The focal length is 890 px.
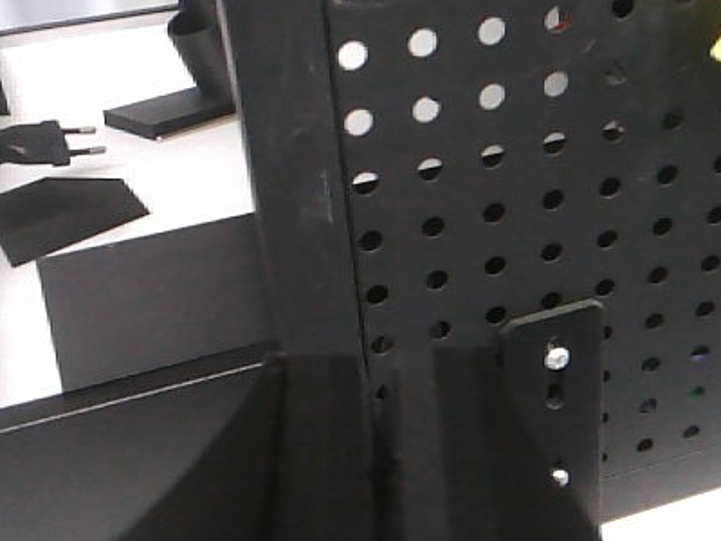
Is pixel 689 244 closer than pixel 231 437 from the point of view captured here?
No

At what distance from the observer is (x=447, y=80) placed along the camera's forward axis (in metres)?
0.20

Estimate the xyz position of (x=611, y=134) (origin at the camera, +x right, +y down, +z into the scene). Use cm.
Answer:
(6.4, -3.4, 22.3)

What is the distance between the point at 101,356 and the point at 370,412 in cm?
18.8

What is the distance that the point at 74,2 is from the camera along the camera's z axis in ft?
2.98

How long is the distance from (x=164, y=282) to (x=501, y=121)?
118 mm

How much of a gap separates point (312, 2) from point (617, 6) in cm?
7.3

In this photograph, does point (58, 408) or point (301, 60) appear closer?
point (301, 60)

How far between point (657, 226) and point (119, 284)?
0.510ft

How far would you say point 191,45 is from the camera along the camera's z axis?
560 millimetres

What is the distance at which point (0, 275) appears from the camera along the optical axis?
424 millimetres

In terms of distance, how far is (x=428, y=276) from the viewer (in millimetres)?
228

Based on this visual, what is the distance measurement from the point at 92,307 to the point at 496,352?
119 mm

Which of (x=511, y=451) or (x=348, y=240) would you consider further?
(x=348, y=240)

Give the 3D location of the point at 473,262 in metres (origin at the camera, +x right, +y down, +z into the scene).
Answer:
(0.029, -0.002, 0.229)

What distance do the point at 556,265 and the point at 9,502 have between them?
0.17 meters

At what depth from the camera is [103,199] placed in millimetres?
458

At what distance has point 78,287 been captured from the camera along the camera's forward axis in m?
0.27

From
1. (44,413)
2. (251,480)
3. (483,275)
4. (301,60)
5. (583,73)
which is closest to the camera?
(251,480)

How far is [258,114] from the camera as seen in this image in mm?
193

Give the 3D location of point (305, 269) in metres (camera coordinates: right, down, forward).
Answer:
(-0.013, 0.000, 0.220)

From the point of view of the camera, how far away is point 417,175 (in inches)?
8.38

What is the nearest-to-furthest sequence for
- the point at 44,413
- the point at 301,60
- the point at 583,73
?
the point at 301,60
the point at 583,73
the point at 44,413
